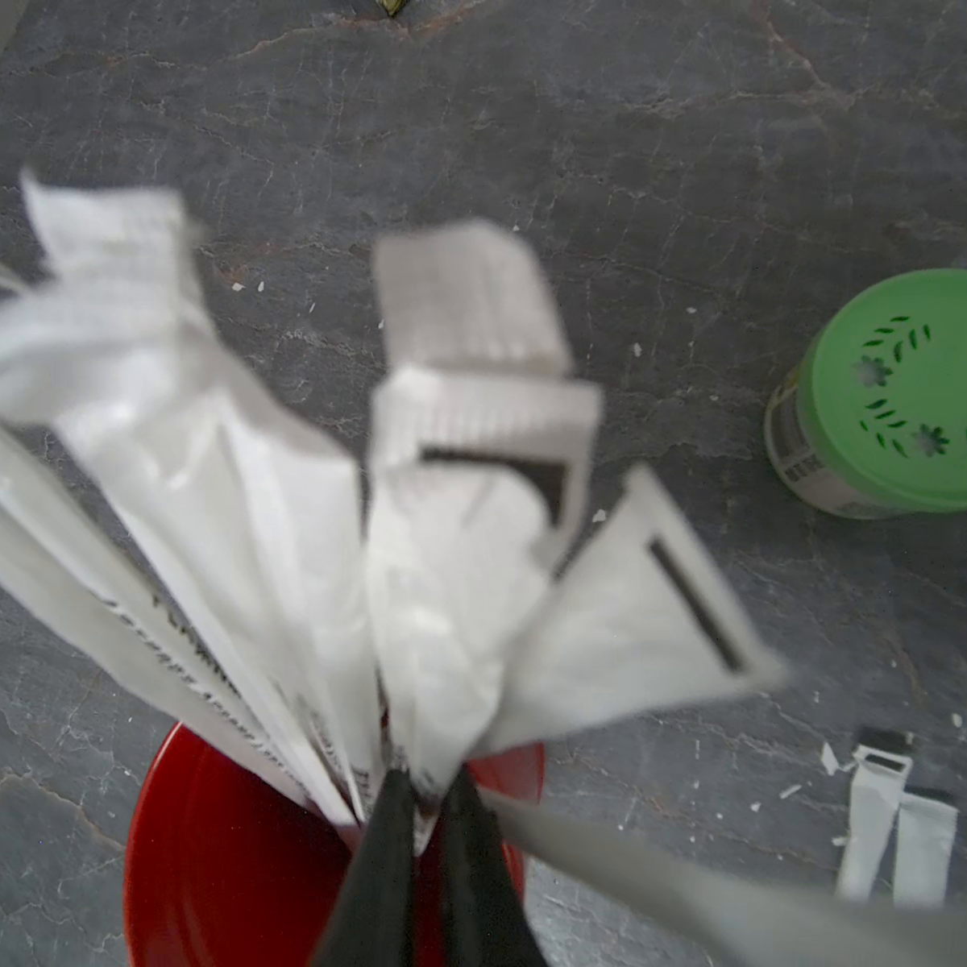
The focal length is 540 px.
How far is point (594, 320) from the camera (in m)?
0.238
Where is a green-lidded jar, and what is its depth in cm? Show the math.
Pixel: (933, 400)
Endpoints: (915, 271), (937, 511)
Apparent size = √((937 − 915)² + (511 − 271)²) = 241 px
Actual size ≈ 6.8 cm
Distance from the camera = focal length × actual size / apparent size = 540 × 6.8 / 241 = 15.2 cm
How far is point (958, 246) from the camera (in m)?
0.209
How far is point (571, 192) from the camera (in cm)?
25.1
